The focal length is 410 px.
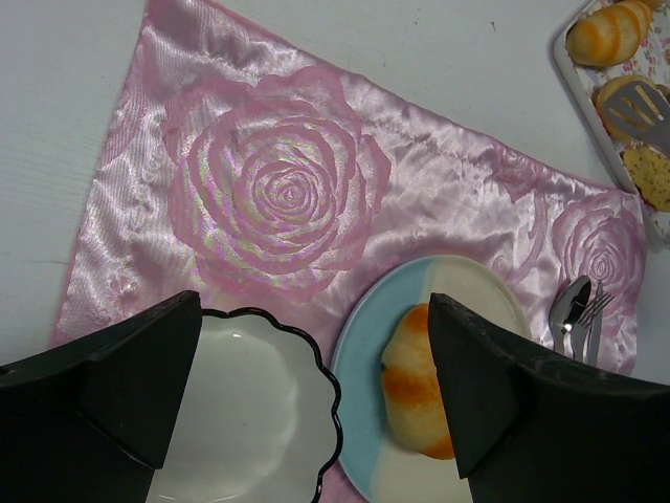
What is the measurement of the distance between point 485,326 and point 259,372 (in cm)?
19.0

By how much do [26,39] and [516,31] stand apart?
408 millimetres

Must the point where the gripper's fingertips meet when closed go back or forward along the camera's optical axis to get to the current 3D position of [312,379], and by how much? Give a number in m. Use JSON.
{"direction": "forward", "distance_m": 0.110}

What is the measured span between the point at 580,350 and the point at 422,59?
0.325 meters

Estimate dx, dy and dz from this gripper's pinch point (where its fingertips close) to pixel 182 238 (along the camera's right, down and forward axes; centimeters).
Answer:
(-8.4, -2.7, 10.3)

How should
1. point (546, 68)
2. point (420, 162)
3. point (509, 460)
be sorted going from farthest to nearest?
1. point (546, 68)
2. point (420, 162)
3. point (509, 460)

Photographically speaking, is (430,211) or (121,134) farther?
(430,211)

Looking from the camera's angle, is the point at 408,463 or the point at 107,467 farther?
the point at 408,463

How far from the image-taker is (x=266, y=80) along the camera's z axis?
278mm

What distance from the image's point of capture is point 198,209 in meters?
0.258

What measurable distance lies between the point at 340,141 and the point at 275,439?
211 mm

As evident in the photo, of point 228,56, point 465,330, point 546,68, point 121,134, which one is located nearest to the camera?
point 465,330

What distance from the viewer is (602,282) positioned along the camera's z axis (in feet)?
1.426

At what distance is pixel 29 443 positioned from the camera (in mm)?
63

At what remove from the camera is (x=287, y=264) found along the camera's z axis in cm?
28.2

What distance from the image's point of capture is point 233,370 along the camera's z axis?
0.260 m

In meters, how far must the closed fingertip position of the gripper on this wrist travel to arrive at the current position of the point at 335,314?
0.148

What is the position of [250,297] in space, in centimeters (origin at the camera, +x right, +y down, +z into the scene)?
(-5.0, 2.7, 27.1)

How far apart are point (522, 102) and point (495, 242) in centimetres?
14.8

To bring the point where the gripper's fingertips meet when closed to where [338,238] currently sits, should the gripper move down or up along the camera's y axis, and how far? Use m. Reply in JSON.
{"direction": "up", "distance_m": 0.029}

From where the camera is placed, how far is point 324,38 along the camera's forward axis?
1.010 feet

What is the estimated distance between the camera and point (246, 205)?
10.67 inches

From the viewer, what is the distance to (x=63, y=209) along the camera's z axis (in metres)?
0.228

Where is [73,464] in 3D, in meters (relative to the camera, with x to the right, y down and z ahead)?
(-0.046, 0.038, 0.074)

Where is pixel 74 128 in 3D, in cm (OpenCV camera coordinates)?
(-14.4, -7.2, 23.2)

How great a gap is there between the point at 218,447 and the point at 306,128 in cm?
21.9

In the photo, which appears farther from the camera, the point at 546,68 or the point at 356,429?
the point at 546,68
